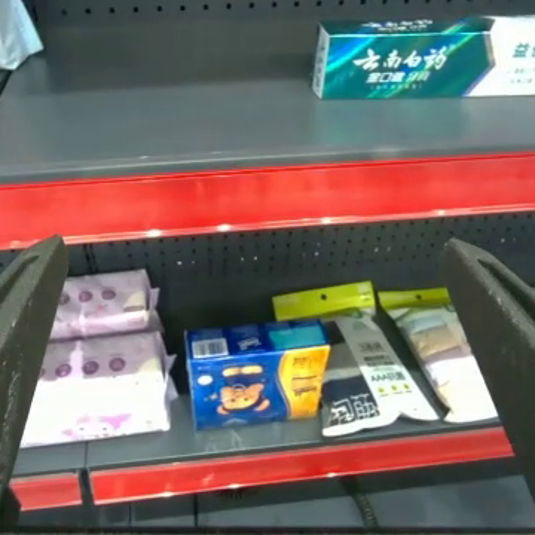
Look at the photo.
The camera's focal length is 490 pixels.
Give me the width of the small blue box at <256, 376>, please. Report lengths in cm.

Roughly 15.9 cm

